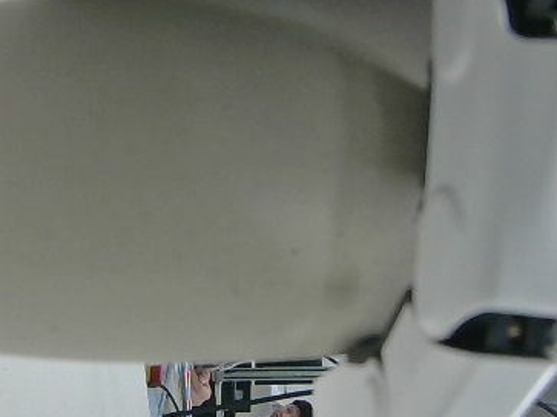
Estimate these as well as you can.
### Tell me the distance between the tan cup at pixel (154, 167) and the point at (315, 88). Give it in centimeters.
2.4 cm

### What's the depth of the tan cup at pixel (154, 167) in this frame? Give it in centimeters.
9.6 cm

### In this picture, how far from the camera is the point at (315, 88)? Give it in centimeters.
9.6 cm

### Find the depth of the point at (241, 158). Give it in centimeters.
9.5 cm

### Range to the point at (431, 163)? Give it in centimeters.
8.3 cm

